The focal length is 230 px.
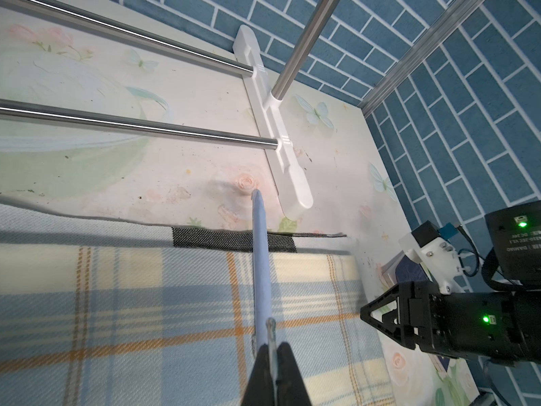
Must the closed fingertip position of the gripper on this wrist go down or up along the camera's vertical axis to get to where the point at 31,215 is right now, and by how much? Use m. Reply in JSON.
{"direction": "up", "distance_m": 0.046}

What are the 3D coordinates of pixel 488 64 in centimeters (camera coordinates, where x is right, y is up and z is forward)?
(46.8, 27.7, 49.6)

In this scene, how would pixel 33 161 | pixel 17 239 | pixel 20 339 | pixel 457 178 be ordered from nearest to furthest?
pixel 20 339 < pixel 17 239 < pixel 33 161 < pixel 457 178

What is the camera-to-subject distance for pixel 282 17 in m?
0.495

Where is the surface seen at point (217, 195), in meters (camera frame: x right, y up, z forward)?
(-0.075, 0.008, 0.328)

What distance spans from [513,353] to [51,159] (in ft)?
1.519

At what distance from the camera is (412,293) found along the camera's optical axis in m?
0.232

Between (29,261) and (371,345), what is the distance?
386 millimetres

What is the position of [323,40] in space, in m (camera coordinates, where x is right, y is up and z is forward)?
(0.123, 0.351, 0.548)

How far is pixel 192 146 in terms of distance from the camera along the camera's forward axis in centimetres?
34.4

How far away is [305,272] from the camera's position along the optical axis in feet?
0.993

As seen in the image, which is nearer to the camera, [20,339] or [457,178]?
[20,339]

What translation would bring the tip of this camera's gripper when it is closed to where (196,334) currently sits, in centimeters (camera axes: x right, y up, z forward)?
(-7.3, -6.3, 12.3)

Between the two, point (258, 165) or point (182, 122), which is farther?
point (258, 165)

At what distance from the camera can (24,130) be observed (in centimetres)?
24.9

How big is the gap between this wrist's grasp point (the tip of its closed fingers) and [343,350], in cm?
24.9

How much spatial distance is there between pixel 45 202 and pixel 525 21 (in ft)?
2.695

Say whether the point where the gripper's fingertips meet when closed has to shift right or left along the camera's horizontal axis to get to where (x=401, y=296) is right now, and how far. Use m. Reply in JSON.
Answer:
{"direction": "right", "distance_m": 0.139}

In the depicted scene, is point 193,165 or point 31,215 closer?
point 31,215

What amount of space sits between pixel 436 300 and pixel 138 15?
59.1 centimetres

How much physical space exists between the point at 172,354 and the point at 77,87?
32.1 cm

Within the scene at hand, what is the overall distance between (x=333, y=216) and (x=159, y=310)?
1.062 feet

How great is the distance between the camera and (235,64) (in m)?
0.422

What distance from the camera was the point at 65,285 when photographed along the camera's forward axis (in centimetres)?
18.4

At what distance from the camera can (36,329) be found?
0.554ft

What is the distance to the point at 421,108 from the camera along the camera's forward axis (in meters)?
0.605

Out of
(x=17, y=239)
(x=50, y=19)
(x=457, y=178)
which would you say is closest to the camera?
(x=17, y=239)
